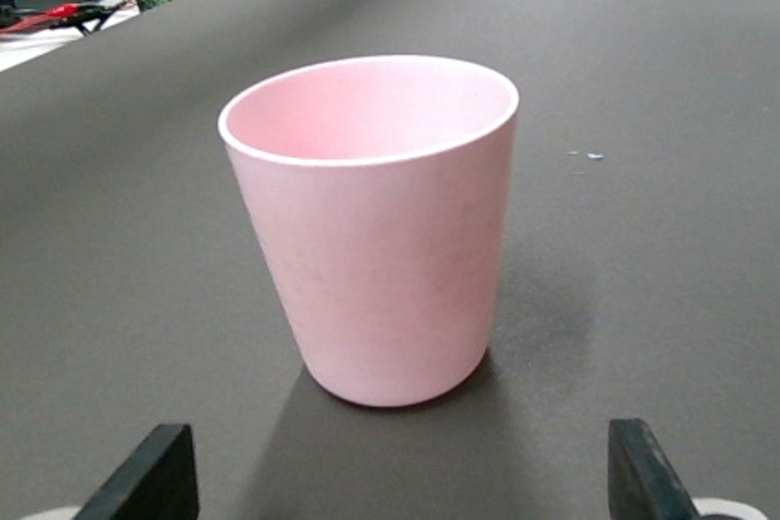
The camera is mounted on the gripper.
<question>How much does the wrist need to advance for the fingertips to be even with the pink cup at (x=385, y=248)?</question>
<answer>0.6 cm</answer>
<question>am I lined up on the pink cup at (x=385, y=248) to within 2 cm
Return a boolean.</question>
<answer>False</answer>
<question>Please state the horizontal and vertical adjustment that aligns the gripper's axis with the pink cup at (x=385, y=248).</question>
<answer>0.5 cm to the left; 5.1 cm up</answer>
